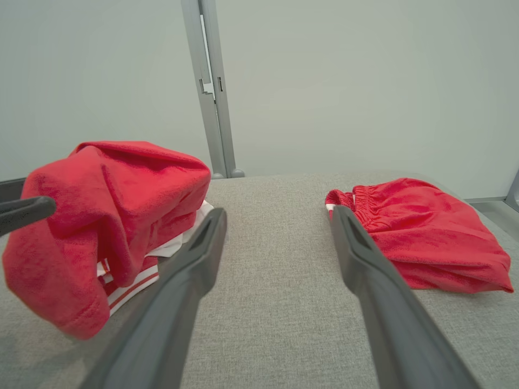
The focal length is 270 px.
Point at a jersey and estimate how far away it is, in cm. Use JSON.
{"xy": [108, 216], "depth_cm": 17.5}
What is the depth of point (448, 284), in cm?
23.4
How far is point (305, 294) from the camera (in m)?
0.246
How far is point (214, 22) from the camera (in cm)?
60.6
